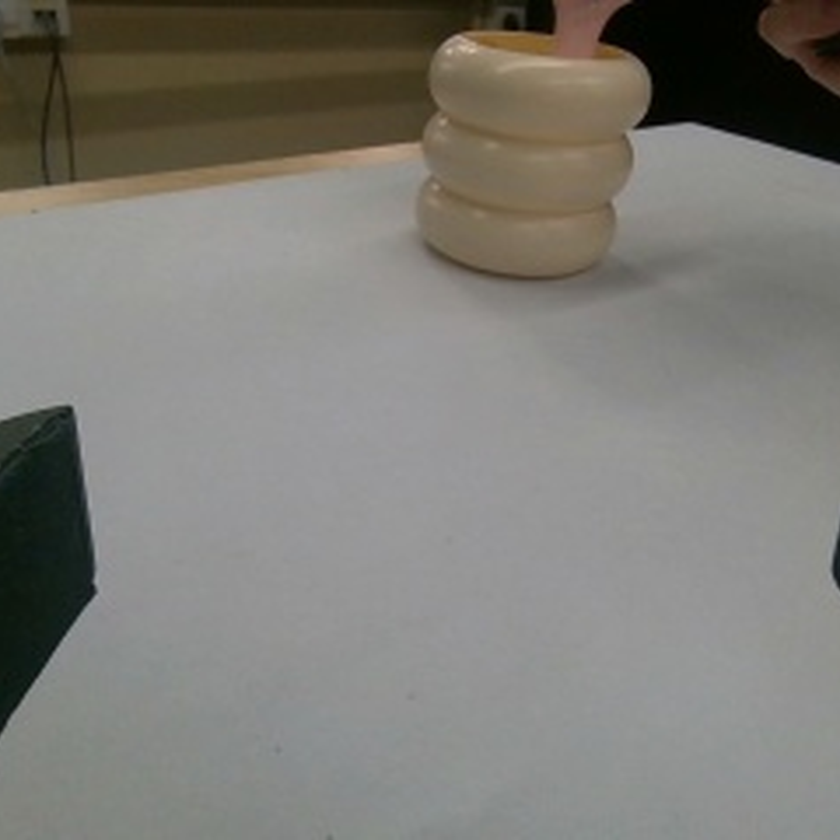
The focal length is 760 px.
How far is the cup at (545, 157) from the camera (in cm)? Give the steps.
Physical size ≈ 9.8 cm
Opposite edges: (421, 144), (630, 167)
Size in pixels = √((630 - 421)² + (167 - 144)²) = 210 px
Depth = focal length · physical size / size in pixels = 760 · 9.8 / 210 = 35.5 cm
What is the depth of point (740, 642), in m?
0.188
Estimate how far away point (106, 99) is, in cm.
145.4
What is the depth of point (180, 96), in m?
1.526
